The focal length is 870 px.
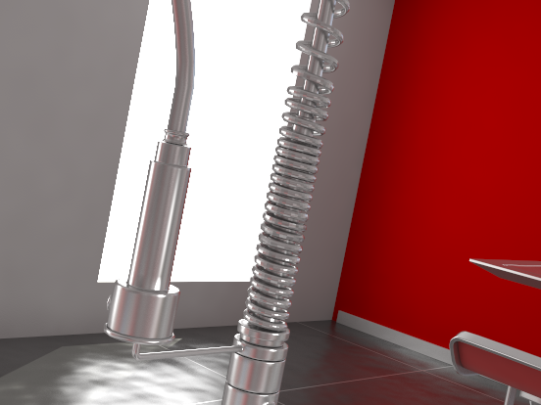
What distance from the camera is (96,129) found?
188 inches

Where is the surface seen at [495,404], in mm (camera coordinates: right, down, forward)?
(1318, 1185, 5070)

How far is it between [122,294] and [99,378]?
3.86 meters

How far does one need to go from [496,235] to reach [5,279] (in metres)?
3.09

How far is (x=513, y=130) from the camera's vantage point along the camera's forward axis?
5672 mm

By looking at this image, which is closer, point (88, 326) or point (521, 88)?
point (88, 326)

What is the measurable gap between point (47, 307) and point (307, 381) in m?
1.47

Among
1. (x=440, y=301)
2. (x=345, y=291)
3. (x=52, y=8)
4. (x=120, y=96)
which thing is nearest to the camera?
(x=52, y=8)

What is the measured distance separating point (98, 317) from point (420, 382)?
1954 mm

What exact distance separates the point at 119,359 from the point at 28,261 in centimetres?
70

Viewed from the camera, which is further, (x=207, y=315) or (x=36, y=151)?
(x=207, y=315)

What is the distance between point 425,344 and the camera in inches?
236

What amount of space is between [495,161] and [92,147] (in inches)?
105

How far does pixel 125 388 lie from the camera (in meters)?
4.17

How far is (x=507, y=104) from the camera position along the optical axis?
5714mm

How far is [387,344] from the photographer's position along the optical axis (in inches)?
241

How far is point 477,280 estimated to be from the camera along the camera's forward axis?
228 inches

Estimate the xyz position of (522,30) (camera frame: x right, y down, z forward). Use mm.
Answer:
(1677, -1143, 5668)

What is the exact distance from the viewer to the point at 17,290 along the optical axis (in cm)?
461

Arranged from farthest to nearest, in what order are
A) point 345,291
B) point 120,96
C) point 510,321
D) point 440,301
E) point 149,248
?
point 345,291 > point 440,301 > point 510,321 > point 120,96 > point 149,248

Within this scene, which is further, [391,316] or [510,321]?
[391,316]

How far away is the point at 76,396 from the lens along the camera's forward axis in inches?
155

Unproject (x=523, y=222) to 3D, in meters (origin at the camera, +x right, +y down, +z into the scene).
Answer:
(1.65, 0.13, 5.58)
